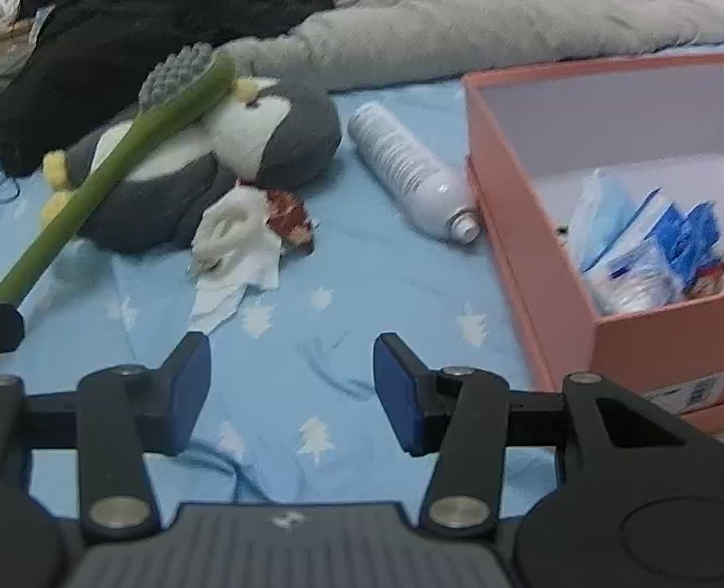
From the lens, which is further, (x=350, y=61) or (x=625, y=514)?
(x=350, y=61)

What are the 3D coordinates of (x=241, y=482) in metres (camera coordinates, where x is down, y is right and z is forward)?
(0.115, -0.069, 0.330)

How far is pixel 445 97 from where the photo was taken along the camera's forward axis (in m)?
0.720

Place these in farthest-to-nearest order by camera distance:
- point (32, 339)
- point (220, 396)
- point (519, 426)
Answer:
point (32, 339) > point (220, 396) > point (519, 426)

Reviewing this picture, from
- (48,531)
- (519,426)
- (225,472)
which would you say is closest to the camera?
(48,531)

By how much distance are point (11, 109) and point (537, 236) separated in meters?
0.746

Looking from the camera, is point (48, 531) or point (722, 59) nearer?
point (48, 531)

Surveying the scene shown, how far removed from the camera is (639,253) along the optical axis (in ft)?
1.153

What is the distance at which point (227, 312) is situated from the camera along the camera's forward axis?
0.464m

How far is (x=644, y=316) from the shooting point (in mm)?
240

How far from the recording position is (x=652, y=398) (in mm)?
275

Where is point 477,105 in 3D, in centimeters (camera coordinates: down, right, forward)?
(-15.5, 9.9, 46.1)

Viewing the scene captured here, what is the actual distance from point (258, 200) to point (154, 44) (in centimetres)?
35.3

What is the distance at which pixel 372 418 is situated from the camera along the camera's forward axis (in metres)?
0.369

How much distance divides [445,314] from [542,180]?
0.710 ft

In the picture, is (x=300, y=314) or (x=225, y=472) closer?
(x=225, y=472)

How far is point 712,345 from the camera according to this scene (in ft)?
0.835

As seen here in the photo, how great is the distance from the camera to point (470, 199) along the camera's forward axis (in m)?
0.485

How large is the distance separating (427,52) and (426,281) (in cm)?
41.0

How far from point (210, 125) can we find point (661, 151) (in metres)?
0.477

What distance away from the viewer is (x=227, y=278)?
48.4cm

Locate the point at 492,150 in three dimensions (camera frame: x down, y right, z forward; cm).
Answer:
(-10.8, 10.2, 42.7)

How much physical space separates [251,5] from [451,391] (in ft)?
2.726
